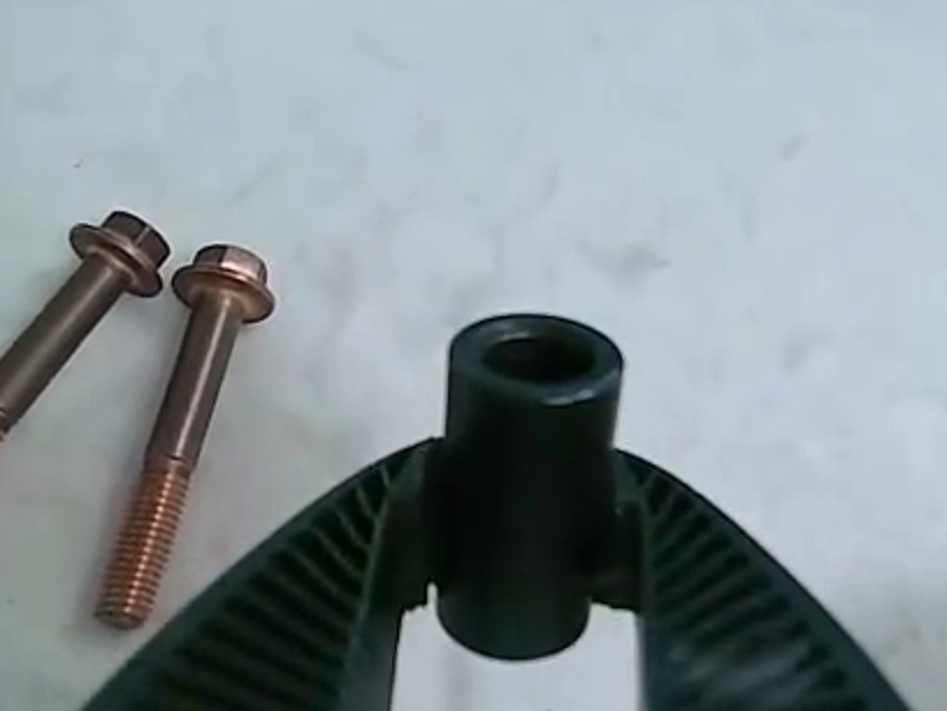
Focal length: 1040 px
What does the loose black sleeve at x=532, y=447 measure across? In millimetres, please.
About 23 millimetres, judging by the image.

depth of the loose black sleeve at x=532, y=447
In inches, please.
Depth: 4.6 inches.

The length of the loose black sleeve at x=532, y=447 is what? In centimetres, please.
Roughly 4.2 centimetres.

